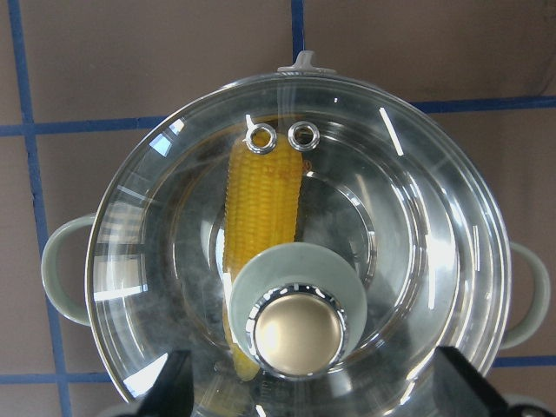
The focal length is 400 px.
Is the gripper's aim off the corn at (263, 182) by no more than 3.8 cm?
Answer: nope
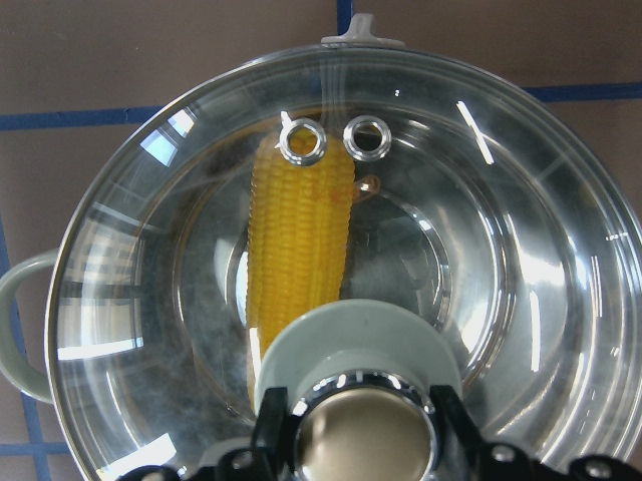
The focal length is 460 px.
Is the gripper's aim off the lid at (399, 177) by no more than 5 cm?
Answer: nope
